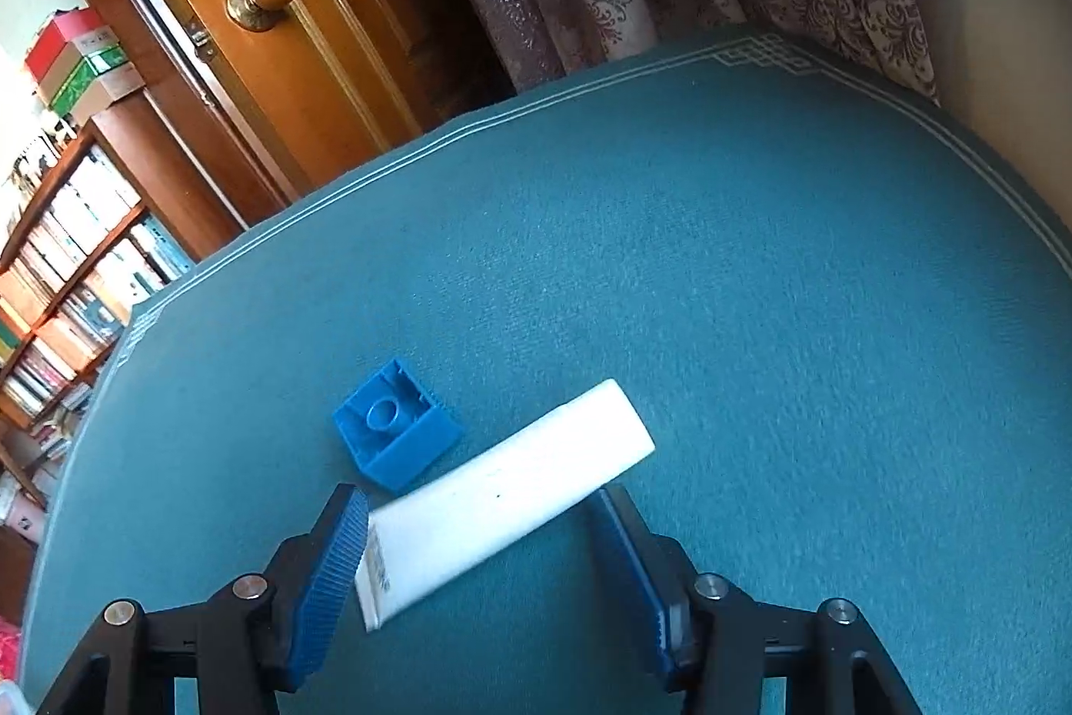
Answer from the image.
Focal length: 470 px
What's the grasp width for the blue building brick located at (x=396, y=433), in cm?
About 3.2 centimetres.
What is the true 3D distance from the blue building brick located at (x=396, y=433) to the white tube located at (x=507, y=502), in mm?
About 43 millimetres.
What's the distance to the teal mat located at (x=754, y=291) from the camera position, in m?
About 0.141 metres.
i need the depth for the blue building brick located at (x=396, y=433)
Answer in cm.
About 14.8 centimetres.
